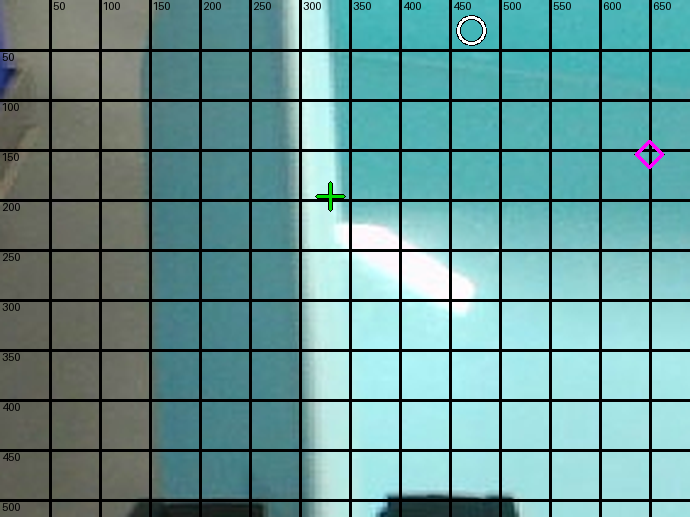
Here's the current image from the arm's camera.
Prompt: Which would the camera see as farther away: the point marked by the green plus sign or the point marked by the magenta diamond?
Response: the point marked by the magenta diamond

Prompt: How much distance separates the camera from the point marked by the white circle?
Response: 0.236 m

